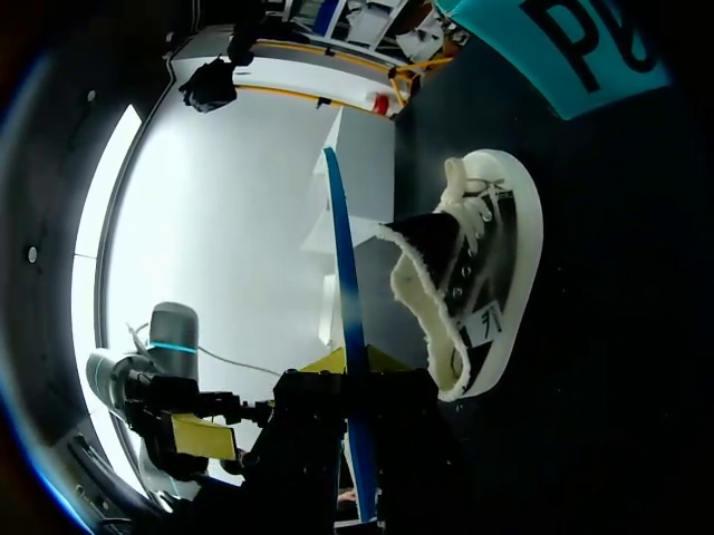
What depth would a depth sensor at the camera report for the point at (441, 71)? 328 millimeters.
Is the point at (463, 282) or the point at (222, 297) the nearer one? The point at (463, 282).
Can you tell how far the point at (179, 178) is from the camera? 1336 millimeters.
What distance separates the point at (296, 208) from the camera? 1654 millimeters.
